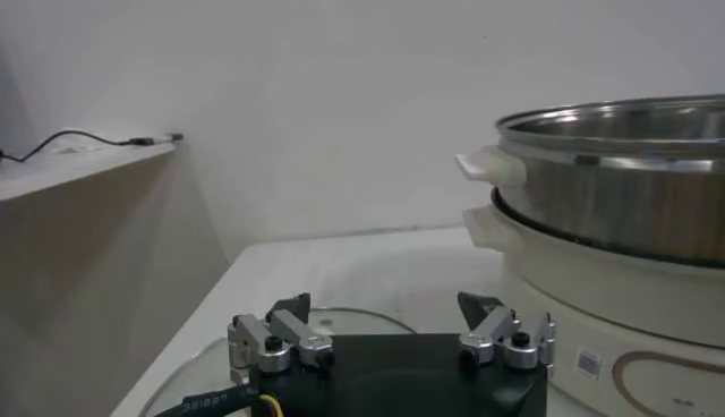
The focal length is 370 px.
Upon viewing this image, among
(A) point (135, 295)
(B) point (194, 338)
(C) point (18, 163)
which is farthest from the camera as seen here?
(A) point (135, 295)

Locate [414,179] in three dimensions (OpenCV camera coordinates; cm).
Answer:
(9.6, -6.5, 69.9)

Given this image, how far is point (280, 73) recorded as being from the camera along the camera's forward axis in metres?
0.659

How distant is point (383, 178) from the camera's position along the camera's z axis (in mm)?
703

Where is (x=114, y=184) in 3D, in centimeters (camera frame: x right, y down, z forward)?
(-49.6, -6.1, 74.2)

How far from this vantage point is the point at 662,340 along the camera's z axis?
0.244 metres

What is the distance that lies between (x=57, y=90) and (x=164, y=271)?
398 millimetres

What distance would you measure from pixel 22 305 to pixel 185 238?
447 mm

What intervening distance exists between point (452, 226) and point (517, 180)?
0.429 meters

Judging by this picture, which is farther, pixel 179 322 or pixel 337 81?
pixel 179 322

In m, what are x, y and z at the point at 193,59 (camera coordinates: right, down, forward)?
(-0.302, -0.276, 0.662)

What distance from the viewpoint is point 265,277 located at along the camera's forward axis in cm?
60.7

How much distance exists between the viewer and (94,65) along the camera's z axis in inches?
26.65

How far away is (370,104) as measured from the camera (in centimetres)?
66.4

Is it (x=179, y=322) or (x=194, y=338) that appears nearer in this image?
(x=194, y=338)

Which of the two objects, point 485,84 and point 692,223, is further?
point 485,84

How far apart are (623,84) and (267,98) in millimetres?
614

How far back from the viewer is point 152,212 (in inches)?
29.73

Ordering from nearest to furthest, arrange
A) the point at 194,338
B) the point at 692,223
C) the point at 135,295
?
the point at 692,223 < the point at 194,338 < the point at 135,295

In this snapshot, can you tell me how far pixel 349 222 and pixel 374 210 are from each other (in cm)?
5.5

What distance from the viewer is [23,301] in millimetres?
841

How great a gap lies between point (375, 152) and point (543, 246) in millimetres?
440

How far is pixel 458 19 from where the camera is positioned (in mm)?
613
